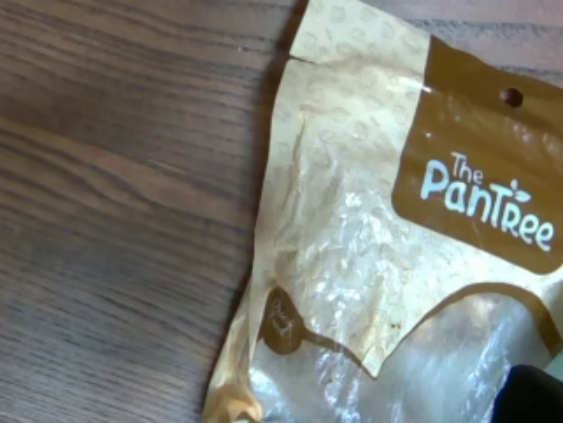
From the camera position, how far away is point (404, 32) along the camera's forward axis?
7.79 inches

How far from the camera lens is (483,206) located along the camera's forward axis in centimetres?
19.6

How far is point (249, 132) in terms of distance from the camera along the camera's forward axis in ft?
0.687

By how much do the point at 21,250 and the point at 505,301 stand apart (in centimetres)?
17.7

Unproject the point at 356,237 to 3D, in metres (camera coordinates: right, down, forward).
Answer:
(0.022, 0.008, 0.183)

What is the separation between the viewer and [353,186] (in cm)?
18.2

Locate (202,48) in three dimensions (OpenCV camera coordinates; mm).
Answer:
(-28, -58, 200)

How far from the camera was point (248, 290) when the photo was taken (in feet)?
0.713

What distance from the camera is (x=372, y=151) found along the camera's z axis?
0.604 ft

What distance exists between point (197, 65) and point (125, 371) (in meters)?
0.125

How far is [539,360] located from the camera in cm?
22.4

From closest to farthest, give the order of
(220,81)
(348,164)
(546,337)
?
1. (348,164)
2. (220,81)
3. (546,337)

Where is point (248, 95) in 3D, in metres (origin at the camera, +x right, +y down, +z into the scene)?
(-0.013, -0.042, 0.206)

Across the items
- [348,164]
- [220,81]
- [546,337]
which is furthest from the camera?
[546,337]

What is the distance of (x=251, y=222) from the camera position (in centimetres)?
21.8

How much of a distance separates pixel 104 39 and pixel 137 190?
5.6 centimetres

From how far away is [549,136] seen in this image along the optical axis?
0.207 metres

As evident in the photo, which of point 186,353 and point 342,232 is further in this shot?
point 186,353

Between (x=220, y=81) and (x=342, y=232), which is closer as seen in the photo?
(x=342, y=232)

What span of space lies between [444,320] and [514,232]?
0.120 ft

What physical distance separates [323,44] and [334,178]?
0.144 feet

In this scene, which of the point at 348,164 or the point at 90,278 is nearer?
the point at 348,164

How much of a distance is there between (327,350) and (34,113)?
13.3cm
